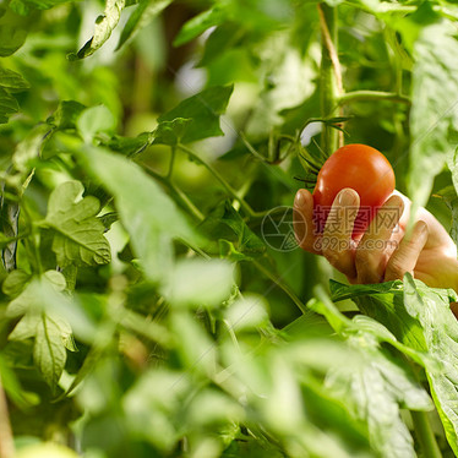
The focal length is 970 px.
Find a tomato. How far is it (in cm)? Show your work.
Position in the image: (356, 178)
Edges: (315, 223), (382, 154)
Span in the image = sqrt((382 - 315)**2 + (223 - 154)**2) = 96 px
Real span ~ 6.9 cm
Depth = focal length * real span / span in the image = 970 * 6.9 / 96 = 69.7 cm
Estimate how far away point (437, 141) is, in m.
0.524
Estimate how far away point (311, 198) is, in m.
0.714
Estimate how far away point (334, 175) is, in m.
0.692
